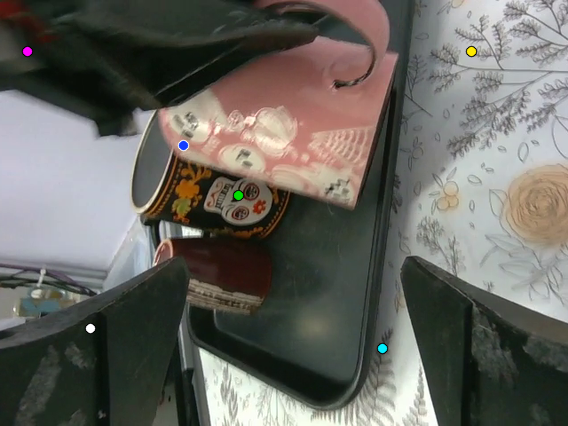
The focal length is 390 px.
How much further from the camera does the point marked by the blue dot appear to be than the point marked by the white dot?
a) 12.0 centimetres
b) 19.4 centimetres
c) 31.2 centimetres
a
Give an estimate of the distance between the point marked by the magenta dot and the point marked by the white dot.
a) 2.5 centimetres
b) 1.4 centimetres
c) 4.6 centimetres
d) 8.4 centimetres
d
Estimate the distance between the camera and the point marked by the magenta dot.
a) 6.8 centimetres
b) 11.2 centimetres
b
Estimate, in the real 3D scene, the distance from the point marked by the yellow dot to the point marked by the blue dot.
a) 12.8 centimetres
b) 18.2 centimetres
b
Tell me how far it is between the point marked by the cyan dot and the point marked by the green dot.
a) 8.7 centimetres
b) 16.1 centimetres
b
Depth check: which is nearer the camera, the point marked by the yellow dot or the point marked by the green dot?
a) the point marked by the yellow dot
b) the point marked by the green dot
a
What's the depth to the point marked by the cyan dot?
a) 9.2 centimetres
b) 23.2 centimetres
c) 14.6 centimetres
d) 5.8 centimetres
b
